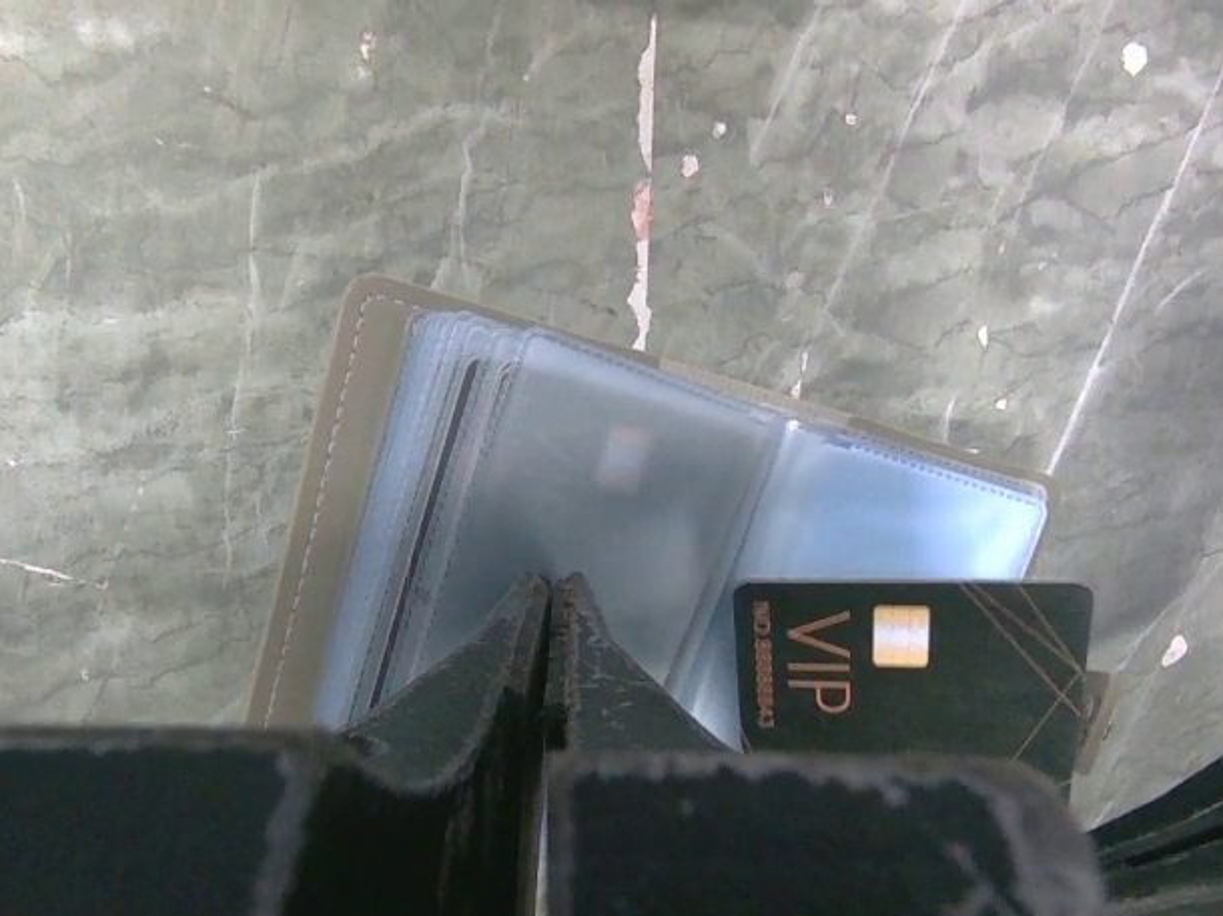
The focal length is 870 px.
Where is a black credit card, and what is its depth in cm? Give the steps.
Position in the image: (887, 666)
Opposite edges: (738, 671), (1085, 682)
Size in pixels = √((1085 - 738)² + (682 - 671)²) = 347 px
Actual size ≈ 5.4 cm
Depth = focal length × actual size / size in pixels = 870 × 5.4 / 347 = 13.5 cm
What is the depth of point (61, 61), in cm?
12.1
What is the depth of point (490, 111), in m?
0.143
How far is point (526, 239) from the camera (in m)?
0.150
